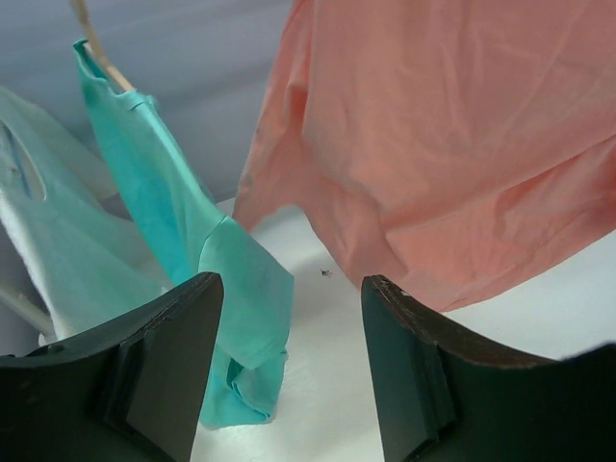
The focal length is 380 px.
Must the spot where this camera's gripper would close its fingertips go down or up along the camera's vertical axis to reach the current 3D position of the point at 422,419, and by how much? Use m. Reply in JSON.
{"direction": "down", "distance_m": 0.020}

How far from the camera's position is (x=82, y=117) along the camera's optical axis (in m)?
0.608

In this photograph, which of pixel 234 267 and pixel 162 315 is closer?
pixel 162 315

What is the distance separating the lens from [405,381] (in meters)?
0.088

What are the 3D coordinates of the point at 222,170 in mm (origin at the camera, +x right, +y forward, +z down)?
(-173, 799, -140)

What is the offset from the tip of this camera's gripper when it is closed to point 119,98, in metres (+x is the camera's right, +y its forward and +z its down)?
(-0.153, 0.170, -0.135)

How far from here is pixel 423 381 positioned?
7.6cm

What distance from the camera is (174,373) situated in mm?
98

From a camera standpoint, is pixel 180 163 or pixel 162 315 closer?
pixel 162 315

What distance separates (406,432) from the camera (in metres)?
0.087

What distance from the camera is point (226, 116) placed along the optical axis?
0.710 m

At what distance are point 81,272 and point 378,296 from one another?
35.4cm

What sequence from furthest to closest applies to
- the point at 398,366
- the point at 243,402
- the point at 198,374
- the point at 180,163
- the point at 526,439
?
the point at 243,402 → the point at 180,163 → the point at 198,374 → the point at 398,366 → the point at 526,439

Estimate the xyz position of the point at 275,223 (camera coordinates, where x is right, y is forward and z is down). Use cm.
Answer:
(-5.8, 77.0, -2.7)

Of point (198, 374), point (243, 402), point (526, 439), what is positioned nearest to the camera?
point (526, 439)

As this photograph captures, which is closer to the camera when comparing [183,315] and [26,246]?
[183,315]

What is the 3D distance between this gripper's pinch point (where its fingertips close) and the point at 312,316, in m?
0.509

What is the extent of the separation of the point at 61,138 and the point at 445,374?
0.674 metres

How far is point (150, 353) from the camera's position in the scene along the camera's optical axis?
0.271ft

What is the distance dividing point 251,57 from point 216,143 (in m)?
0.181

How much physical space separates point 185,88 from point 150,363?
64.8 centimetres

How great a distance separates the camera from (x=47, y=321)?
541 mm

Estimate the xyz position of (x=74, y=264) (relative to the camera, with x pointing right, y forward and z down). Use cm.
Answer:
(-22.7, 36.9, 2.7)

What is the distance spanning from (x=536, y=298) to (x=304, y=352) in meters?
0.409

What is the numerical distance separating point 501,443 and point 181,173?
26.5cm

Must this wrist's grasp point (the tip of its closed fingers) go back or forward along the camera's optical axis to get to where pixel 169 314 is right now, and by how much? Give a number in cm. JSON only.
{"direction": "back", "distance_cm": 5.2}

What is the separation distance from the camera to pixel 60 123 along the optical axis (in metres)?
0.590
